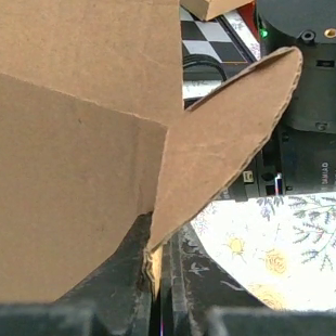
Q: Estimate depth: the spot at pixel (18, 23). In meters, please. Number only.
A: 0.144
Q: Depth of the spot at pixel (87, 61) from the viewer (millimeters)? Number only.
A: 138
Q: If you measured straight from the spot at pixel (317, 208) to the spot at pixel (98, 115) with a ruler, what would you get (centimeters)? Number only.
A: 34.8
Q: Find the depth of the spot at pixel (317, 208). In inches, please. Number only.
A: 17.4
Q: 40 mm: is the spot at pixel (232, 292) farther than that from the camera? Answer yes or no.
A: yes
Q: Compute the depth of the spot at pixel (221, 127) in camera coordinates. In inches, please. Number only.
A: 4.5
